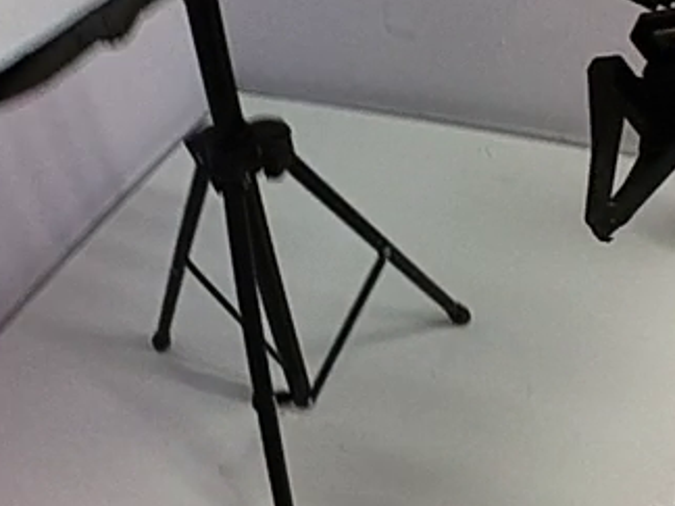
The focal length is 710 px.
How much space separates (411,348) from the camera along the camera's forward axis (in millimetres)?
662

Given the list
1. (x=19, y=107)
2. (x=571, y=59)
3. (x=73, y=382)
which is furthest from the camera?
(x=571, y=59)

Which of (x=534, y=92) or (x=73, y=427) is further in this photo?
(x=534, y=92)

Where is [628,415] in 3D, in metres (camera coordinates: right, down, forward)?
(0.248, 0.145, 0.569)

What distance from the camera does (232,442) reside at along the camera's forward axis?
0.61m

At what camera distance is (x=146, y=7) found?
10.09 inches

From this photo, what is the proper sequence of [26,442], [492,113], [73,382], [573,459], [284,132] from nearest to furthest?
1. [284,132]
2. [573,459]
3. [26,442]
4. [73,382]
5. [492,113]

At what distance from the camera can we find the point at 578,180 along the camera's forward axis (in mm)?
807

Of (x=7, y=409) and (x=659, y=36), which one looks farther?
(x=7, y=409)

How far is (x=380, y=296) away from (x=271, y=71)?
0.49 meters

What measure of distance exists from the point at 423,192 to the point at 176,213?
0.993 ft

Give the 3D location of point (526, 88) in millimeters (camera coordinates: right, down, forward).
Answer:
(246, -215, 888)

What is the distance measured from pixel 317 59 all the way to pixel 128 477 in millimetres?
650

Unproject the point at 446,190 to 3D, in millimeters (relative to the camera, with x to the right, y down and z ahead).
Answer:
(129, -73, 827)

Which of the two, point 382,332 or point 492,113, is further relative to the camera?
point 492,113

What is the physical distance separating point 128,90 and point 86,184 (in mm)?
137

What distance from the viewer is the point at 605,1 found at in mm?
760

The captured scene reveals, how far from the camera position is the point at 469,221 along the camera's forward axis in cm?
77.8

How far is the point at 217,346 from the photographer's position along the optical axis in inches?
27.34

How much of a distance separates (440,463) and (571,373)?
148 millimetres

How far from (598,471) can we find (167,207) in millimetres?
590

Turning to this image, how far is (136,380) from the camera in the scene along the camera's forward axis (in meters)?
0.67

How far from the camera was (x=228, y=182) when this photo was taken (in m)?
0.41
